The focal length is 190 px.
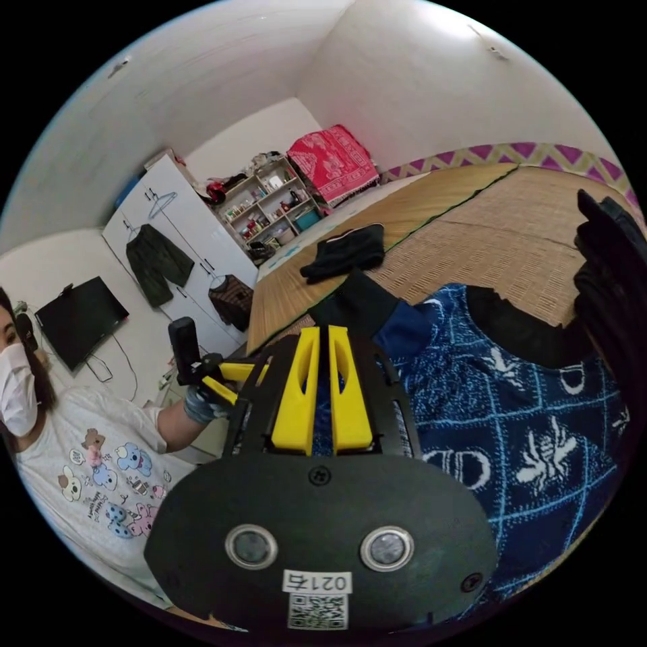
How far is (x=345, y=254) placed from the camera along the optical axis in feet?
1.931

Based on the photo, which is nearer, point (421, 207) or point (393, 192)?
point (421, 207)

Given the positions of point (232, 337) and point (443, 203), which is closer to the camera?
point (443, 203)

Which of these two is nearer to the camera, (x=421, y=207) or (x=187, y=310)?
(x=421, y=207)

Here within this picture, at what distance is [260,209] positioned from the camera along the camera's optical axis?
214.1 cm

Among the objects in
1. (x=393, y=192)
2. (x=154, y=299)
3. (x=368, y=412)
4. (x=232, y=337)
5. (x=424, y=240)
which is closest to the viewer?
(x=368, y=412)

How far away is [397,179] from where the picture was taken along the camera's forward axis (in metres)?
1.788

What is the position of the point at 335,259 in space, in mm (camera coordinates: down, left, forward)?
(-228, -36, 608)

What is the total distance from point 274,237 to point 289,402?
264.5cm

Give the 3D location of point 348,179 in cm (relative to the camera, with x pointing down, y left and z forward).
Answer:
(-186.1, -28.8, 195.0)

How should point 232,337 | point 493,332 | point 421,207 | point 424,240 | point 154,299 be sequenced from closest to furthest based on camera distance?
point 493,332 → point 424,240 → point 421,207 → point 154,299 → point 232,337

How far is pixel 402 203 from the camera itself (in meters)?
0.885

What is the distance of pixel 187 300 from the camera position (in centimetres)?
194.0

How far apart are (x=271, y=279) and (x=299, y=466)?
1204 millimetres

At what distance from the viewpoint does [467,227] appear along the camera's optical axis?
1.335 ft

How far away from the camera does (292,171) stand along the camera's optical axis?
6.470 ft

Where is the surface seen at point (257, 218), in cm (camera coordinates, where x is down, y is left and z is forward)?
(-146.6, 89.3, 219.5)

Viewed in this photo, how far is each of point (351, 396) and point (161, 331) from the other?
2629 mm

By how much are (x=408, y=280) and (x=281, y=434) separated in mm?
417

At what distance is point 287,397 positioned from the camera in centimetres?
7.4

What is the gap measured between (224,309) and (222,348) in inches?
24.84

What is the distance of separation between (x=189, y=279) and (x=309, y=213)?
1.743 m

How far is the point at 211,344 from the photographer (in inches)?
91.74
